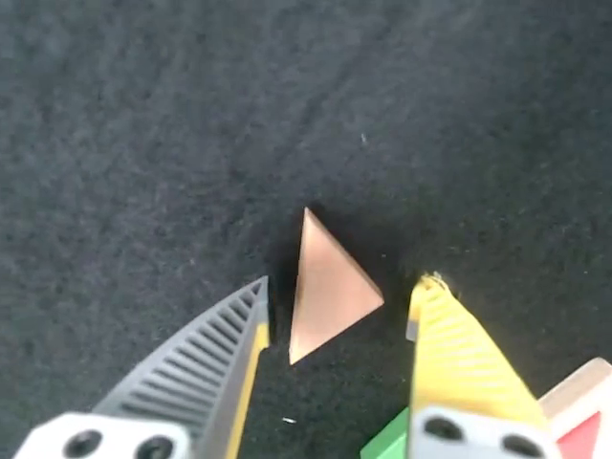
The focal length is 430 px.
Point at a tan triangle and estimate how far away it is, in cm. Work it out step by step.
Location: (325, 288)
Edges: (296, 285), (382, 295)
Size in pixels = √((382 − 296)² + (295 − 285)²) = 87 px
Actual size ≈ 2.5 cm
Depth = focal length × actual size / size in pixels = 430 × 2.5 / 87 = 12.4 cm
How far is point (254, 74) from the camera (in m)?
0.103
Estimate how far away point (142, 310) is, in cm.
12.9
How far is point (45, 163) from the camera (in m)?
0.111
